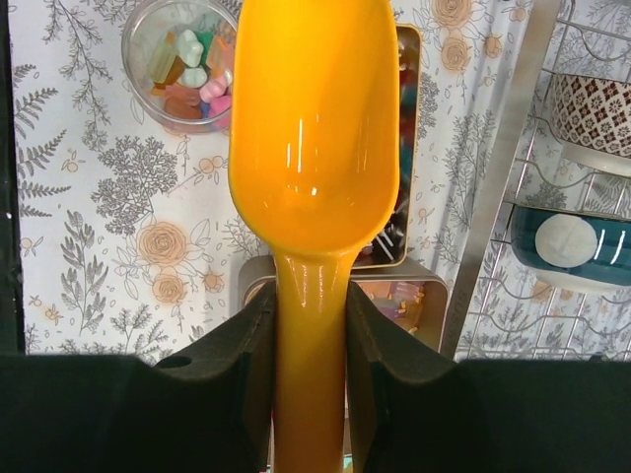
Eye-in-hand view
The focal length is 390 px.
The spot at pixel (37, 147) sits 0.291 m from the camera.
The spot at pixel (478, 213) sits 0.345 m from the camera.
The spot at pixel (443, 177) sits 0.377 m from the camera.
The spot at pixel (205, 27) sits 0.295 m from the camera.
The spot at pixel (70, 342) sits 0.337 m from the camera.
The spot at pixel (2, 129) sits 0.283 m from the camera.
